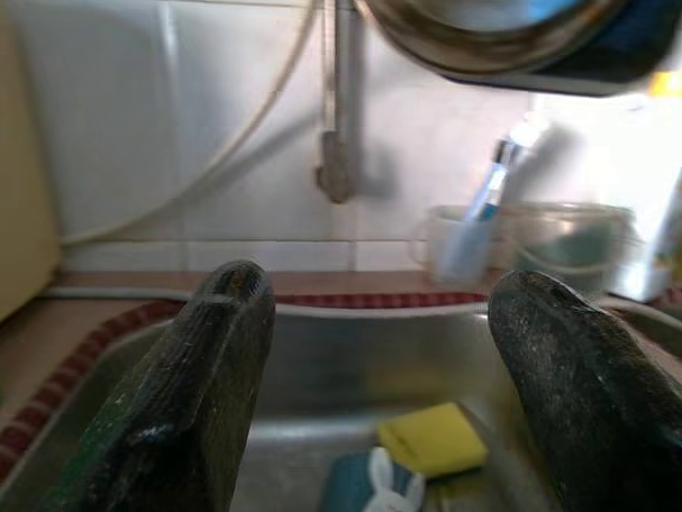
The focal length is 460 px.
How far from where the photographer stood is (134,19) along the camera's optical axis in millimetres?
418

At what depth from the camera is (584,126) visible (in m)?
0.491

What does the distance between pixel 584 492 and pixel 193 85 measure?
0.459 meters

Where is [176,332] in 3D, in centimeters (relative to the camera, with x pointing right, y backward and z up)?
(-2.5, -7.1, -1.2)

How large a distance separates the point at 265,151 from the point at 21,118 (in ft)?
0.688

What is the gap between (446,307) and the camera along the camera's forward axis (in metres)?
0.446

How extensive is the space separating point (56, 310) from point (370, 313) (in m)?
0.281

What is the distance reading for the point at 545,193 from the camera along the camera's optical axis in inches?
20.15

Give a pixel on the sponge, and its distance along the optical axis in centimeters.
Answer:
(434, 437), 44.8 centimeters

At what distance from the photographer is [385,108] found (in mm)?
461

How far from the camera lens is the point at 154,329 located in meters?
0.412

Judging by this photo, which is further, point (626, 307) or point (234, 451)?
point (626, 307)

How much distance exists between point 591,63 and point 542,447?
0.461 metres

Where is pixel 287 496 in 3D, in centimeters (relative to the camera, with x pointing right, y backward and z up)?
(-4.9, -41.5, -22.0)

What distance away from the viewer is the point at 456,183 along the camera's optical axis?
1.630ft

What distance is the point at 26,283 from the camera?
38.1 centimetres

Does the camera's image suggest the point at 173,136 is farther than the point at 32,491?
Yes

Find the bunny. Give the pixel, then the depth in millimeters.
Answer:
(384, 493), 331 millimeters

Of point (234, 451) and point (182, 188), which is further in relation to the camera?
point (182, 188)
